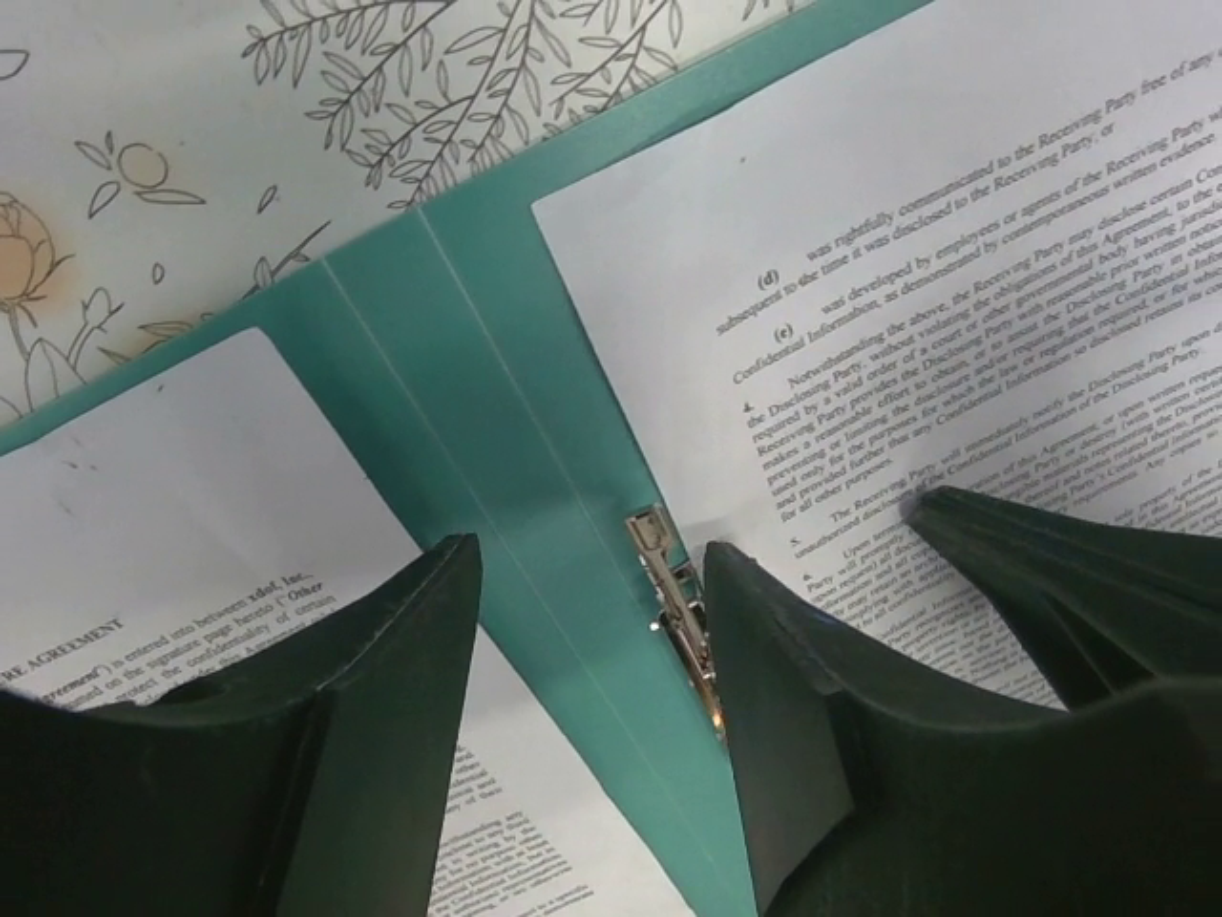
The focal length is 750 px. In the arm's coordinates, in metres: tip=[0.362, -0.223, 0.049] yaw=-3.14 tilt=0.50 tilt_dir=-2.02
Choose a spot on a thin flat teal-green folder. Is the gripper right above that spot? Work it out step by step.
Thin flat teal-green folder: at (459, 346)
Going straight down, the gripper lands at: (562, 491)
Offset right in the picture ≈ -0.021 m
Offset up in the picture ≈ 0.036 m
Picture right, in the arm's axes = (cos(yaw), sin(yaw)) = (cos(-3.14), sin(-3.14)) = (-1.000, -0.002)
Picture up, in the arm's axes = (-sin(yaw), cos(yaw)) = (0.002, -1.000)
Move = offset right · picture right + offset up · picture up = -0.021 · (-1.000, -0.002) + 0.036 · (0.002, -1.000) = (0.021, -0.036) m
Target = tip + move = (0.362, -0.223) + (0.021, -0.036) = (0.383, -0.259) m
Distance to move = √(0.021² + (-0.036)²) = 0.042 m
Lined up (within 0.02 m)? 0.042 ≥ 0.02, so no
